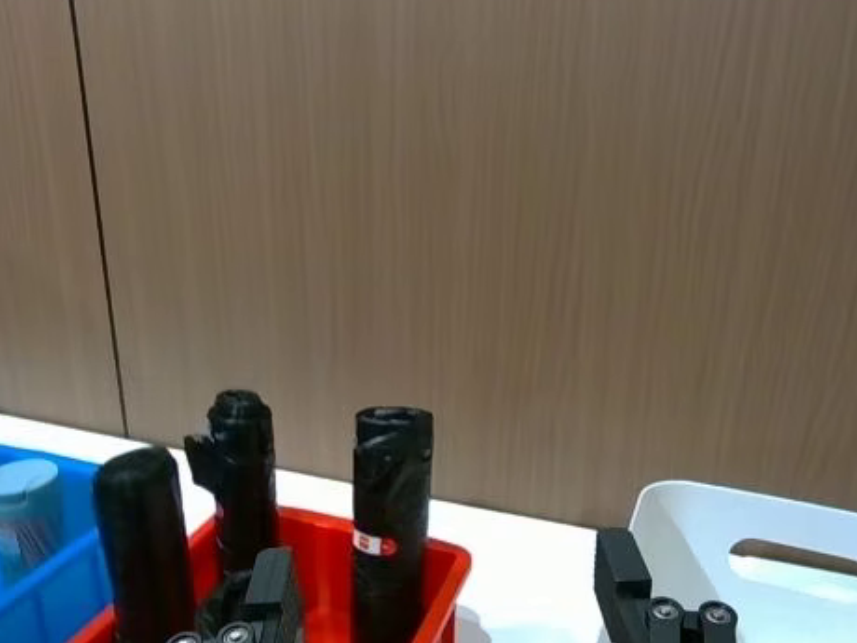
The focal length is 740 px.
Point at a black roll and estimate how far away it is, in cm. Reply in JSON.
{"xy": [392, 451], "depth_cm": 41.1}
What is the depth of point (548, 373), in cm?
58.8
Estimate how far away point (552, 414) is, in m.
0.597
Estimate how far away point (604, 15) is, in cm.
49.7
